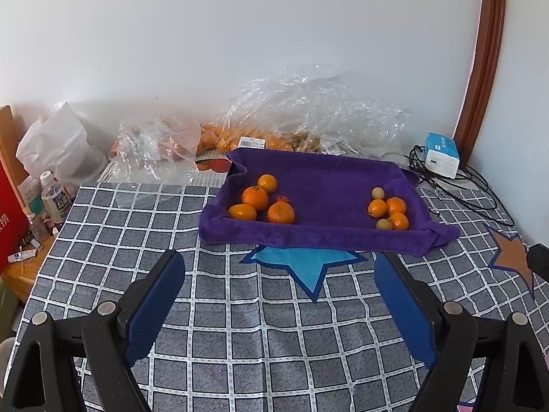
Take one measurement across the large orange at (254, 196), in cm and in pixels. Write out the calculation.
Real span ≈ 4.1 cm
Endpoints: (244, 190), (267, 203)
Apparent span = sqrt((267 - 244)^2 + (203 - 190)^2) = 26 px
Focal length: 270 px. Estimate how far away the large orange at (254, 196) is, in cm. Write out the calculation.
Distance = focal length * real span / apparent span = 270 * 4.1 / 26 = 42.6 cm
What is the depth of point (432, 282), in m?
0.32
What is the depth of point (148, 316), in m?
0.07
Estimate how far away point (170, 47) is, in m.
0.52
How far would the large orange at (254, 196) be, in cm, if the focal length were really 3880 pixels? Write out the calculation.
Distance = focal length * real span / apparent span = 3880 * 4.1 / 26 = 611.8 cm
